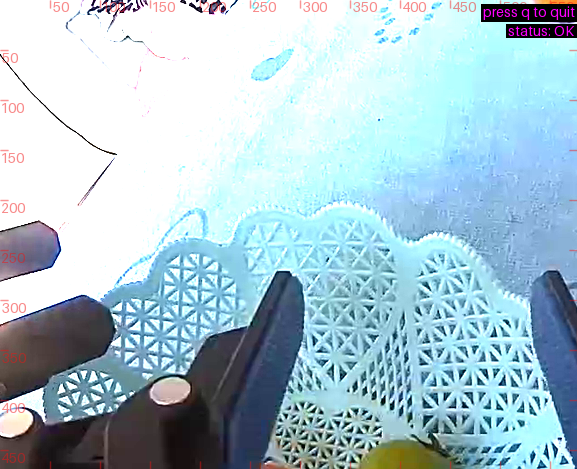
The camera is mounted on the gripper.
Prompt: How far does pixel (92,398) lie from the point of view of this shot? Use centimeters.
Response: About 22.8 centimetres

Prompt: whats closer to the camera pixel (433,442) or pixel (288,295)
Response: Pixel (288,295)

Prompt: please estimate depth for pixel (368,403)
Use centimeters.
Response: About 20.9 centimetres

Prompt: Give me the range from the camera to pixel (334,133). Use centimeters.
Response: About 31.3 centimetres

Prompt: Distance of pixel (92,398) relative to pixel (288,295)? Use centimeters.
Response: About 15.7 centimetres

